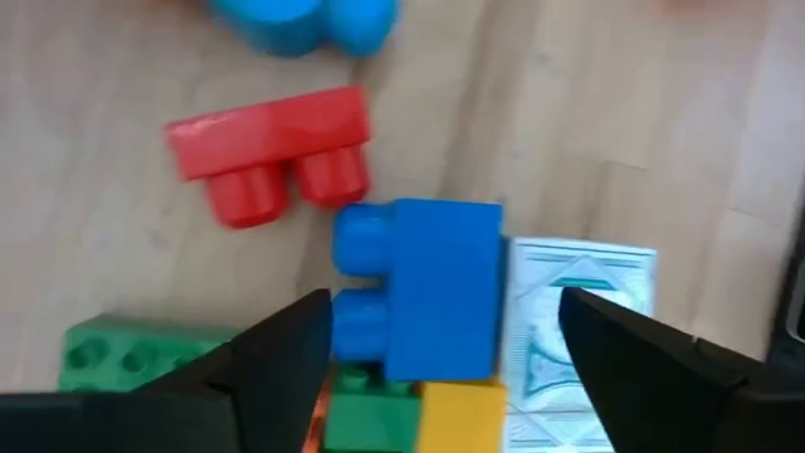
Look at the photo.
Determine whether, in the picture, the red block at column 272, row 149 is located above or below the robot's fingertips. above
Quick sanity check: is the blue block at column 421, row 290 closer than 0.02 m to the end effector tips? nope
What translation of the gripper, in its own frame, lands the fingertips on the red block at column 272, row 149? 0.057 m to the left, 0.034 m up and 0.047 m forward
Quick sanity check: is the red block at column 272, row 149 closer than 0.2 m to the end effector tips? yep
